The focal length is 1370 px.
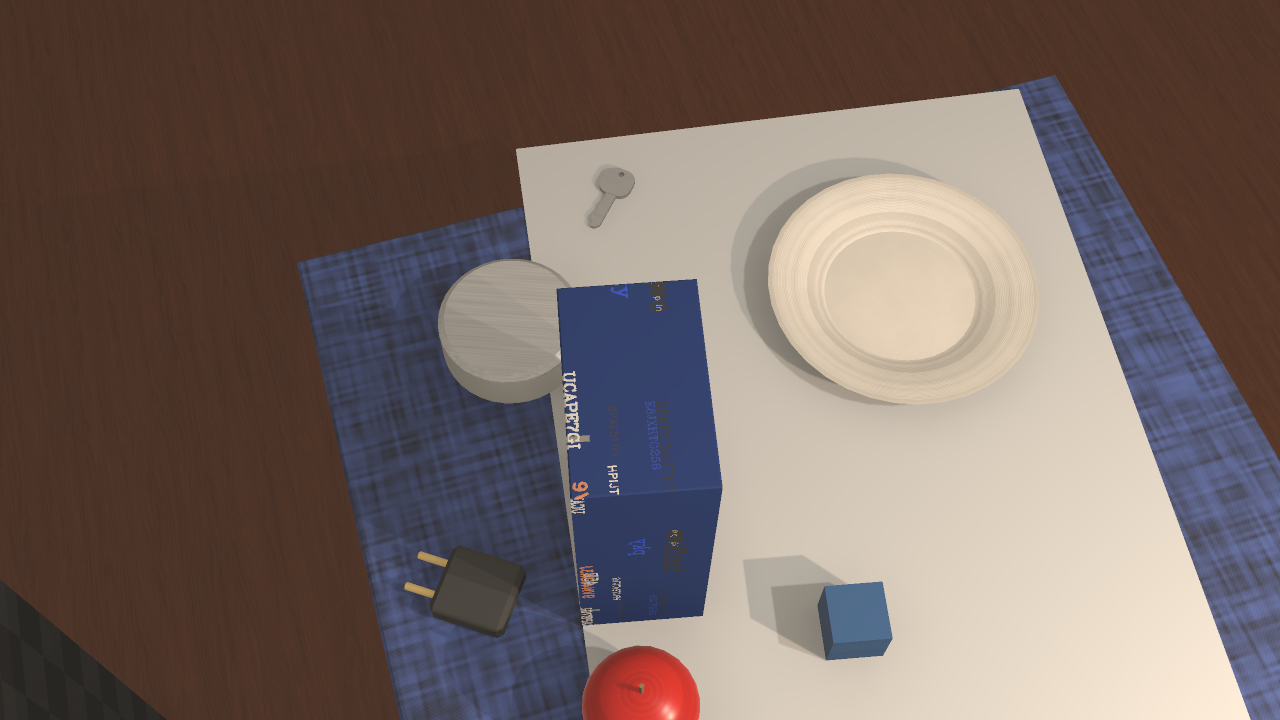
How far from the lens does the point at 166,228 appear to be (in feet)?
6.168

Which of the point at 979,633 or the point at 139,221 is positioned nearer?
the point at 979,633

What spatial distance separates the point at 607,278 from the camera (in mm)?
864

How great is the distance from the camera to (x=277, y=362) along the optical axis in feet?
5.846

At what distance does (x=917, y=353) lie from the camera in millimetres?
835

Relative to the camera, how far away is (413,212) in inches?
74.65

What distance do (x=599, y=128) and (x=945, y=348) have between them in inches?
47.34

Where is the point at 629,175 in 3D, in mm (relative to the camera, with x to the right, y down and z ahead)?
(-7, -121, 898)

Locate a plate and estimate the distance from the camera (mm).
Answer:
(903, 289), 857 mm

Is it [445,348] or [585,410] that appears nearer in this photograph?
[585,410]

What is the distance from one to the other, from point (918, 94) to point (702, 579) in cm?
144.1

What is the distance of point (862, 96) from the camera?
6.564ft

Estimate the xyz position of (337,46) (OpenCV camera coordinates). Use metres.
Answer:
(-0.450, -0.466, 2.038)

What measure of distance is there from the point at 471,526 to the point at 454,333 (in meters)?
0.113

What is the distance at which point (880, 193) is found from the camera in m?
0.880

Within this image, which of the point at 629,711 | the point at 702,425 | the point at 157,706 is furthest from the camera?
the point at 157,706

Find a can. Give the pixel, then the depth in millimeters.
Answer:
(504, 330), 805 millimeters

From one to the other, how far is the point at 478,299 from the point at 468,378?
0.159 feet

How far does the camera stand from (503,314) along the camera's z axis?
2.658 ft
